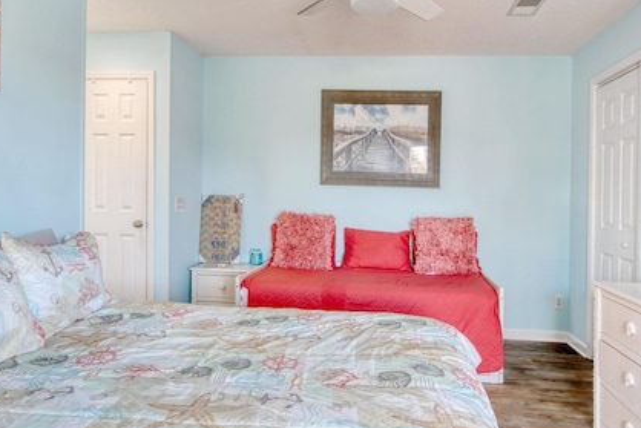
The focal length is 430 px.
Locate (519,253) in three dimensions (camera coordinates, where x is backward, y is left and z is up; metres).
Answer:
(-3.87, -1.79, -0.35)

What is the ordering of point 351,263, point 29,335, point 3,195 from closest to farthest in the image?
point 29,335
point 3,195
point 351,263

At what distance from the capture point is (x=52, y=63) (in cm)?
219

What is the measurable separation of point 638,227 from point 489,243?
1282 millimetres

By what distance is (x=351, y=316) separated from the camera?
2.02m

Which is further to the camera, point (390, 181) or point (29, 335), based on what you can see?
point (390, 181)

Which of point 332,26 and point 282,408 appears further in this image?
point 332,26

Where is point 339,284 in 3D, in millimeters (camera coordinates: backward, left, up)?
(-3152, -141, -506)

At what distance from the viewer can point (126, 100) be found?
11.5ft

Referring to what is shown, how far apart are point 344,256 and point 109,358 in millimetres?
2552

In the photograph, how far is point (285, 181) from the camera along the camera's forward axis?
13.3ft

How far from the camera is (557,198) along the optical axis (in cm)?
382

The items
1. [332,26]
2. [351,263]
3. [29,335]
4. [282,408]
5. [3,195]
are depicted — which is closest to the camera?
[282,408]

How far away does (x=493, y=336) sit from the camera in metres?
2.93

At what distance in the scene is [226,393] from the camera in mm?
1238

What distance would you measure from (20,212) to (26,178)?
165 millimetres

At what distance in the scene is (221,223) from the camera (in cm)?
405

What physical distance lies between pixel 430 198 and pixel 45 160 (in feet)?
9.77

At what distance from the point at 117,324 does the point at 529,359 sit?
3.02m

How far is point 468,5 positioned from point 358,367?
96.0 inches

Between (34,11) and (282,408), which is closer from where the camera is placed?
(282,408)

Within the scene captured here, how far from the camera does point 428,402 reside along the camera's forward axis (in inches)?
46.9

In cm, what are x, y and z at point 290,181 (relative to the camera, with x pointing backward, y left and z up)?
(-406, 28, 32)
